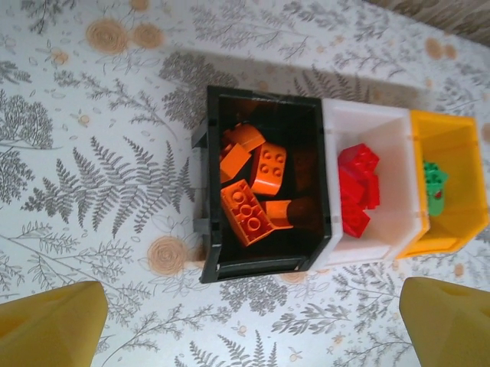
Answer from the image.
### For the next grasp on the white bin @ (x=367, y=123), shift left or shift right?
right

### How far must the fingertips go to be at the black bin @ (x=215, y=192), in inches?
6.4 inches

### With respect to the gripper, is the yellow bin @ (x=459, y=153) located on the left or on the right?
right

### Measured only along the gripper's pointing direction, how far away from the fingertips is the white bin @ (x=367, y=123), in inches?
11.3 inches

